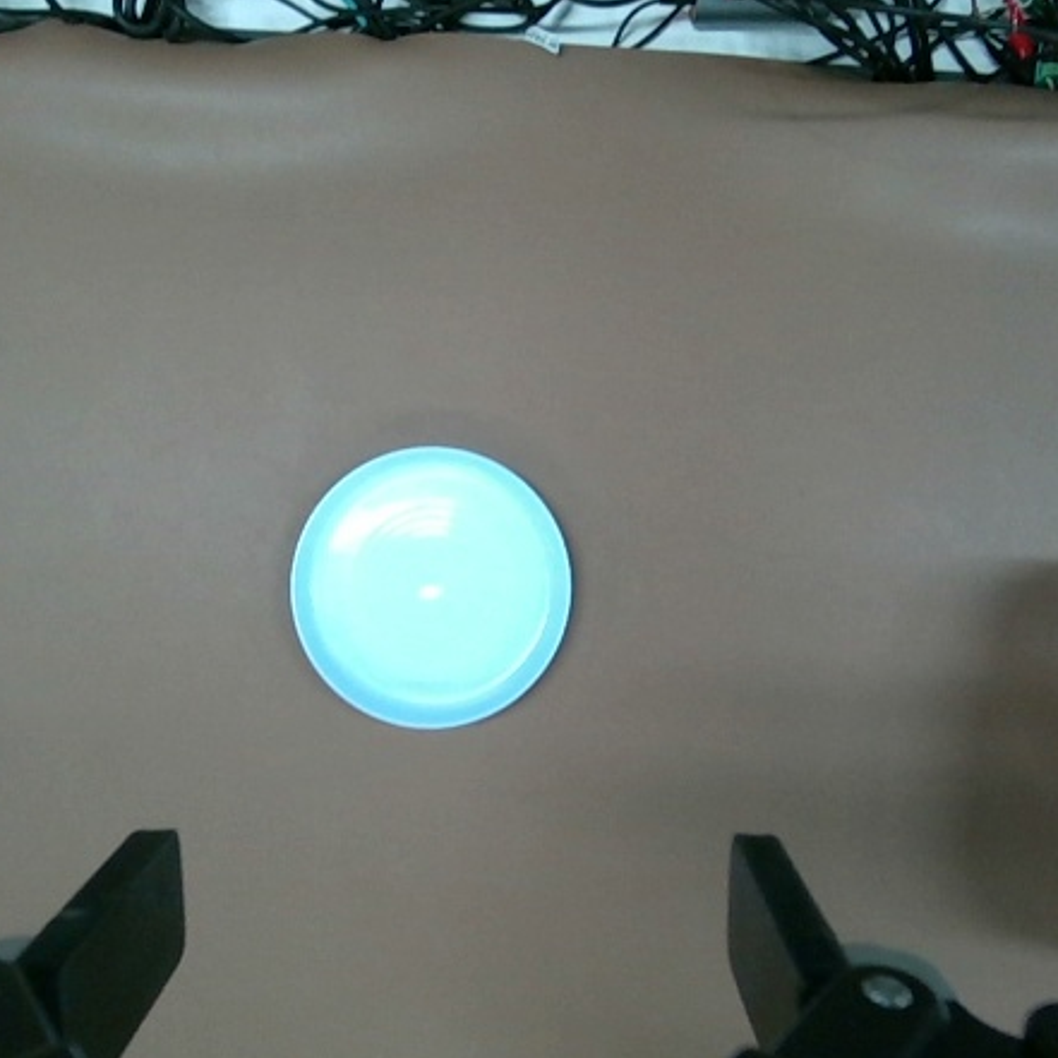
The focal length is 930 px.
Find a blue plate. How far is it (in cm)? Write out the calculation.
Position in the image: (428, 562)
Opposite edges: (430, 447), (430, 728)
Span in the image = 728 - 447 = 281 px
Actual span ≈ 18.7 cm
Depth = focal length × actual span / span in the image = 930 × 18.7 / 281 = 61.9 cm
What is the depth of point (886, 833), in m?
0.618
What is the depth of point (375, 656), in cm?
62.7
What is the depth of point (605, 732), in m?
0.626
